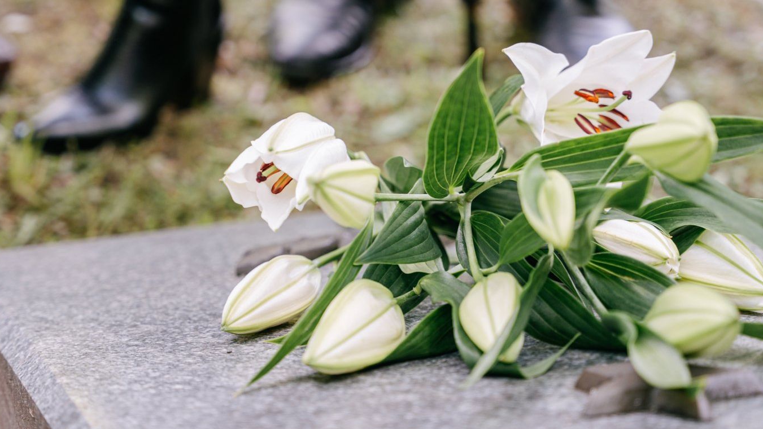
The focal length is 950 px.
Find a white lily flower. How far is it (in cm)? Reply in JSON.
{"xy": [590, 87], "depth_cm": 71.8}
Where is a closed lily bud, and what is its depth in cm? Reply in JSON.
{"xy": [729, 270], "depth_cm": 69.4}
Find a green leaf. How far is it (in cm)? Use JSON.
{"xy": [613, 142], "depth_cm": 65.1}
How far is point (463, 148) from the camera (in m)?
0.661
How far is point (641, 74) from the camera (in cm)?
71.0
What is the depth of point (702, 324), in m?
0.556
